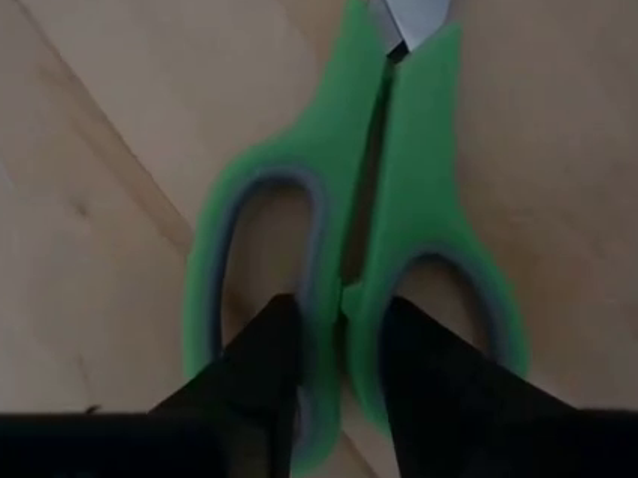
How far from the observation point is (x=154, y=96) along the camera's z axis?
11.3 cm

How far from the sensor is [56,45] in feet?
0.362

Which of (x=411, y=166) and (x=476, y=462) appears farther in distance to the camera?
(x=411, y=166)

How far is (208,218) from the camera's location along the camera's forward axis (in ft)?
0.349

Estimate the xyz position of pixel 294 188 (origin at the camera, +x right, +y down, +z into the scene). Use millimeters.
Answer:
(-6, -11, 108)

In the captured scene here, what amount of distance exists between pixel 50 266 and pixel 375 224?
0.080m

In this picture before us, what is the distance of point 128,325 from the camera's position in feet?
0.388

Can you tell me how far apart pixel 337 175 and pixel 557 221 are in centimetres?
5.5

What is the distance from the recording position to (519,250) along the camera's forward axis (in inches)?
4.62

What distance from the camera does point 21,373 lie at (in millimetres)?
119

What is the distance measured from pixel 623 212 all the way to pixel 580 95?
0.030 metres

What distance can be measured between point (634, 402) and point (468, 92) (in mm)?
88

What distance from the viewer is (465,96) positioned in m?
0.113

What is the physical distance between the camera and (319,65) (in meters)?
0.111

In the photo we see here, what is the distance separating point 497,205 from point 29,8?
0.388 ft

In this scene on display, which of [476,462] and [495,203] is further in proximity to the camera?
[495,203]

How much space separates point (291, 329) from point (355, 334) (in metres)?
0.017

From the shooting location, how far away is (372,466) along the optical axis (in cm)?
11.5

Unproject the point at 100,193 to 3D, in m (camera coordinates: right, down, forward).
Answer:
(-0.053, -0.011, 0.115)

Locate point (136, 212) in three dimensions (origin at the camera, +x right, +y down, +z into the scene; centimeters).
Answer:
(-4.4, -0.6, 11.5)

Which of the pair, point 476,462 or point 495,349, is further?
point 495,349
